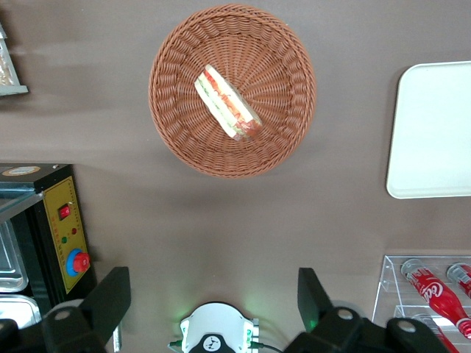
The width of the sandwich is 53 mm.
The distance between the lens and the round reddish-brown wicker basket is 545 mm.
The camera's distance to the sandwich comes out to 460 mm.
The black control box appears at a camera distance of 575 mm.
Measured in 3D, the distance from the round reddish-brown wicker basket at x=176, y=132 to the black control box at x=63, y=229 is 305 mm.
